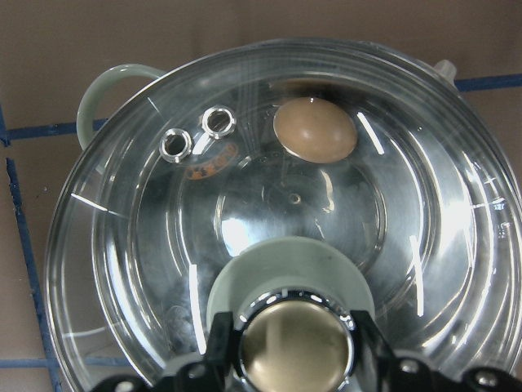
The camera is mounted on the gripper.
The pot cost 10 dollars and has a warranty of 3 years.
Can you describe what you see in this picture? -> I see a shiny metal pot with a clear lid on it, a brown egg and two metal rings showing through the lid, and a brown surface marked with blue tape.
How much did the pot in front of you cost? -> The pot cost 10 dollars.
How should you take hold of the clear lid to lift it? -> Grip its knob and lift gently.
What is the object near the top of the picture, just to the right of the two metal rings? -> It is a brown egg.
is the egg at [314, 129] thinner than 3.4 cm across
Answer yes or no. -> No
